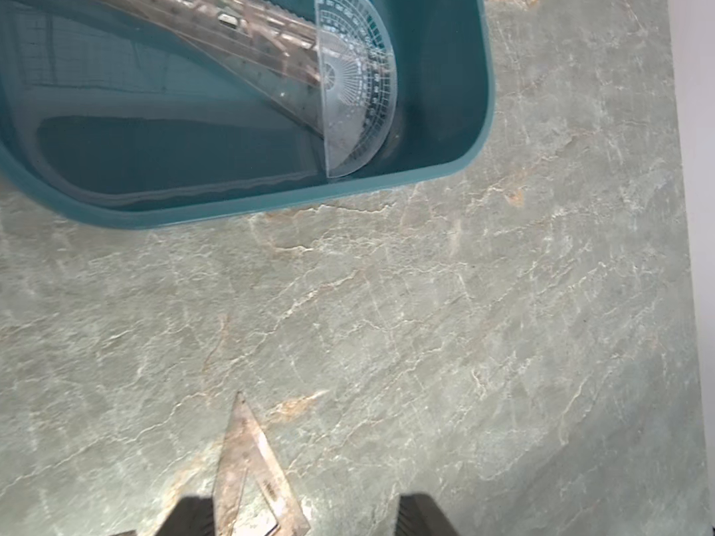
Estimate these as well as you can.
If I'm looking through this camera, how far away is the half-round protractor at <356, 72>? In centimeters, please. 27.0cm
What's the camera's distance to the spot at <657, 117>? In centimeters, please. 52.7cm
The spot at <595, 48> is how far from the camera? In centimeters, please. 45.5cm
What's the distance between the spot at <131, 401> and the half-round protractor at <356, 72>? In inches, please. 8.3in
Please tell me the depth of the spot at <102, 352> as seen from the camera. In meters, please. 0.191m
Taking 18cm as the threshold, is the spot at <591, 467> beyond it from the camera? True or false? true
